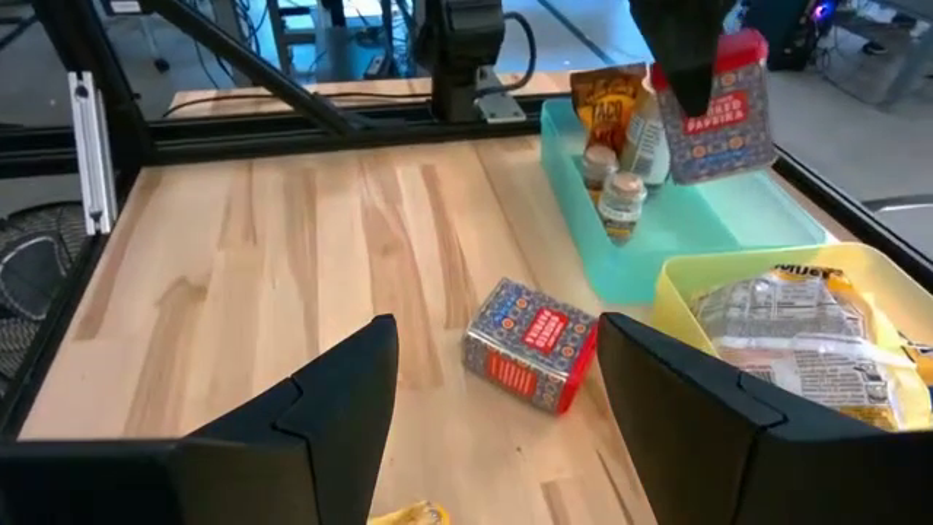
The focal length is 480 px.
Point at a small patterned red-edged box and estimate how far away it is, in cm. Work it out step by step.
Location: (529, 340)
Endpoints: (476, 316), (585, 371)
Size in pixels = √((585 − 476)² + (371 − 316)²) = 122 px
Physical size ≈ 8.1 cm
Distance = focal length × physical size ÷ size in pixels = 480 × 8.1 ÷ 122 = 31.9 cm
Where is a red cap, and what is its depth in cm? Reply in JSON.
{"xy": [744, 45], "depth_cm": 27.6}
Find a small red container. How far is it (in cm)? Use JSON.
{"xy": [720, 145], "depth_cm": 30.7}
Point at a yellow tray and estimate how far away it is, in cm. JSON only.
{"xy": [694, 274], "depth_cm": 35.7}
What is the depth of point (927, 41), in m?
2.599
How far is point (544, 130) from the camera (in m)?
0.528
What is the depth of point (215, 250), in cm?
43.0
